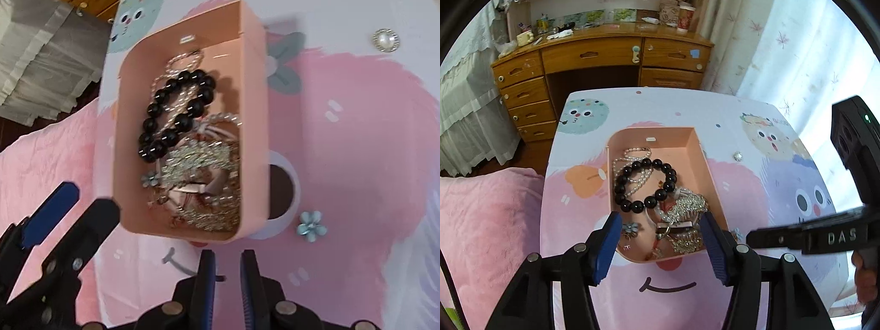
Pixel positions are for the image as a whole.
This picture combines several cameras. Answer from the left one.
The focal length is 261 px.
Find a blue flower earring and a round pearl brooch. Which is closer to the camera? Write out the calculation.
Blue flower earring: at (311, 223), depth ≈ 17.9 cm
Round pearl brooch: at (385, 40), depth ≈ 15.1 cm
Comparison: 15.1 < 17.9
Closer to the camera: round pearl brooch
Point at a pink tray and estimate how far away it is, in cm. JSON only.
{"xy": [252, 76], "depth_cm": 16.8}
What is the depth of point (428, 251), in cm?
13.6
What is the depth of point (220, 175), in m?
0.182
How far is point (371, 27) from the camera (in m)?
0.155
